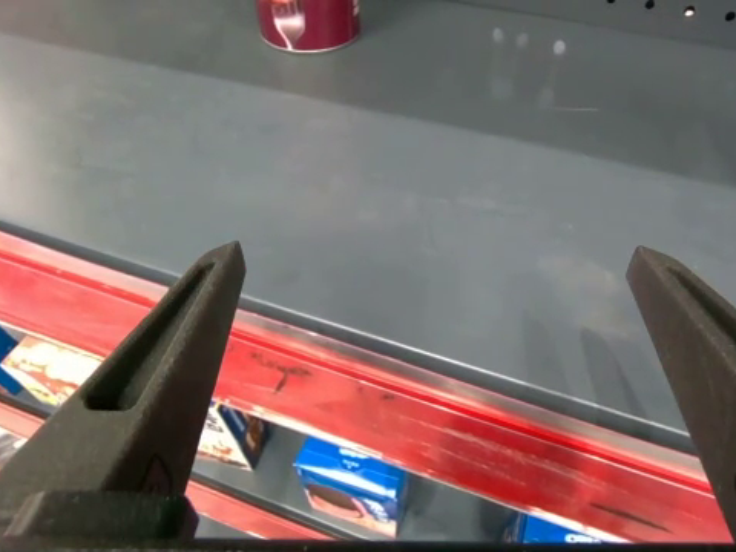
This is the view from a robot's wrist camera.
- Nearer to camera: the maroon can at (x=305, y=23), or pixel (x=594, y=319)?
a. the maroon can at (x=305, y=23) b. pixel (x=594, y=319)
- b
